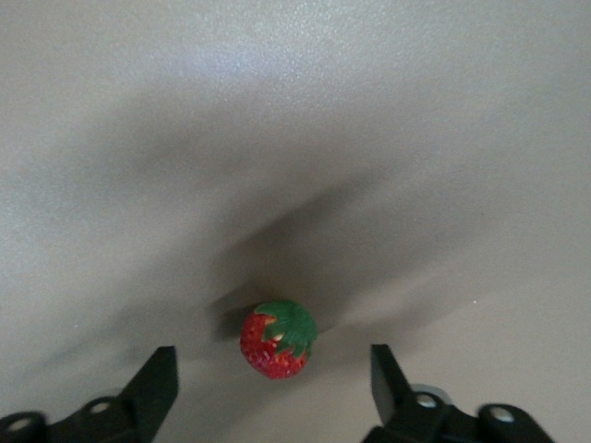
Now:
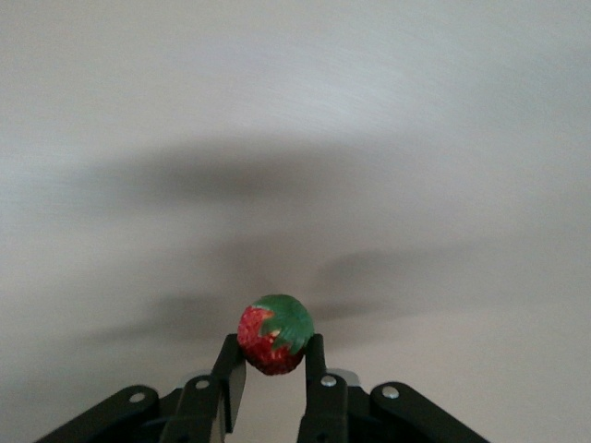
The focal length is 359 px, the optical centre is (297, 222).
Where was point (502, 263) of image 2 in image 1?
[311, 131]
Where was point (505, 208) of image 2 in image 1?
[279, 51]
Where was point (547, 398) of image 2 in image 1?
[445, 287]
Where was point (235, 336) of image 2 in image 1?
on the gripper
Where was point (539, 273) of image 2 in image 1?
[367, 128]
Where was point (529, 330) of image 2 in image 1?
[387, 210]
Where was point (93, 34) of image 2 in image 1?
out of view
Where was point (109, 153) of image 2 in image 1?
out of view
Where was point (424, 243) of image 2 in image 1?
[193, 139]
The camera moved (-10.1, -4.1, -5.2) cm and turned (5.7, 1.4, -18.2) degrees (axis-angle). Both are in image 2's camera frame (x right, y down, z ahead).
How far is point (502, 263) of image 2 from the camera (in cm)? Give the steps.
Match in image 1: (311, 131)
Lens distortion: small
With the camera's turn undone = (311, 131) rotated by (-5.7, -1.4, 18.2) degrees = (324, 175)
Shift in x = 324 − 502 = -178 px
Pixels from centre = 324 − 297 = 27 px
Depth = (focal length × move right − pixels from centre × move ahead) / shift = (359 × (-10.1) − 27 × (-5.2)) / (-178) = (-3625.9 − (-140.4)) / (-178) = -3485.5 / (-178) = 19.6 cm
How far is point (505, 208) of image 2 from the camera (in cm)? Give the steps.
Match in image 1: (279, 51)
Lens distortion: small
With the camera's turn undone = (279, 51) rotated by (-5.7, -1.4, 18.2) degrees = (318, 94)
Shift in x = 318 − 505 = -187 px
Pixels from centre = 318 − 297 = 21 px
Depth = (focal length × move right − pixels from centre × move ahead) / shift = (359 × (-10.1) − 21 × (-5.2)) / (-187) = (-3625.9 − (-109.2)) / (-187) = -3516.7 / (-187) = 18.8 cm
